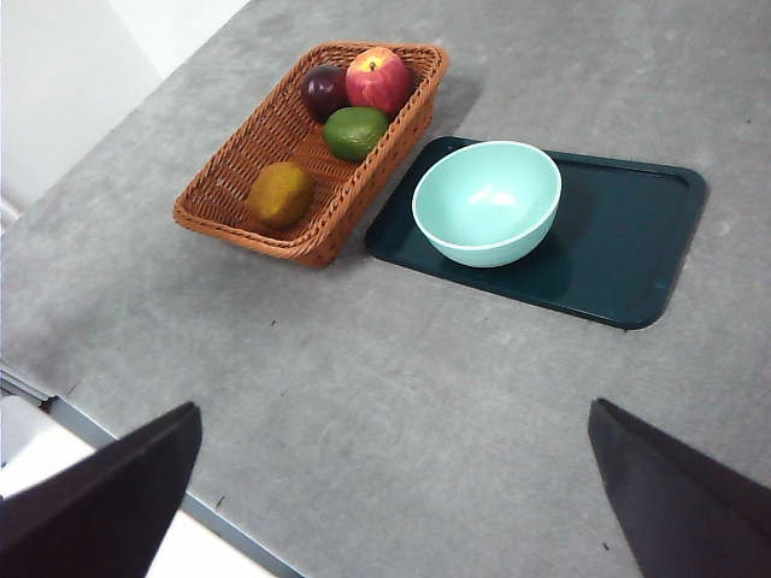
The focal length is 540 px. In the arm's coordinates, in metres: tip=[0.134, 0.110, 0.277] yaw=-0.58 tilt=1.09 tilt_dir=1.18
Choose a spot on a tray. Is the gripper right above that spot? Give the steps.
Tray: pixel (628, 242)
Where the gripper would land: below the picture
Gap right in the picture: about 0.109 m
Gap up in the picture: about 0.251 m
Picture right, in the arm's axes = (cos(yaw), sin(yaw)) = (cos(-0.58), sin(-0.58)) = (0.836, -0.548)
Picture up, in the arm's axes = (-sin(yaw), cos(yaw)) = (0.548, 0.836)
Move = gap right * picture right + gap up * picture up = 0.109 * (0.836, -0.548) + 0.251 * (0.548, 0.836) = (0.229, 0.150) m
Goal = tip + move = (0.134, 0.110) + (0.229, 0.150) = (0.363, 0.260) m
Length of the move = sqrt(0.229^2 + 0.150^2) = 0.274 m
Lined up (within 0.02 m)? 0.274 >= 0.02, so no
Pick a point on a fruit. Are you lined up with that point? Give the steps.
Fruit: pixel (281, 194)
Where the gripper would land: below the picture
Gap right in the picture: about -0.185 m
Gap up in the picture: about 0.352 m
Picture right, in the arm's axes = (cos(yaw), sin(yaw)) = (cos(-0.58), sin(-0.58)) = (0.836, -0.548)
Picture up, in the arm's axes = (-sin(yaw), cos(yaw)) = (0.548, 0.836)
Move = gap right * picture right + gap up * picture up = -0.185 * (0.836, -0.548) + 0.352 * (0.548, 0.836) = (0.038, 0.396) m
Goal = tip + move = (0.134, 0.110) + (0.038, 0.396) = (0.172, 0.506) m
Length of the move = sqrt(0.038^2 + 0.396^2) = 0.398 m
Lined up (within 0.02 m)? 0.398 >= 0.02, so no
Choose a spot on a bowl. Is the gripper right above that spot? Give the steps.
Bowl: pixel (487, 201)
Where the gripper would land: below the picture
Gap right in the picture: about 0.006 m
Gap up in the picture: about 0.318 m
Picture right, in the arm's axes = (cos(yaw), sin(yaw)) = (cos(-0.58), sin(-0.58)) = (0.836, -0.548)
Picture up, in the arm's axes = (-sin(yaw), cos(yaw)) = (0.548, 0.836)
Move = gap right * picture right + gap up * picture up = 0.006 * (0.836, -0.548) + 0.318 * (0.548, 0.836) = (0.179, 0.263) m
Goal = tip + move = (0.134, 0.110) + (0.179, 0.263) = (0.313, 0.373) m
Length of the move = sqrt(0.179^2 + 0.263^2) = 0.318 m
Lined up (within 0.02 m)? 0.318 >= 0.02, so no
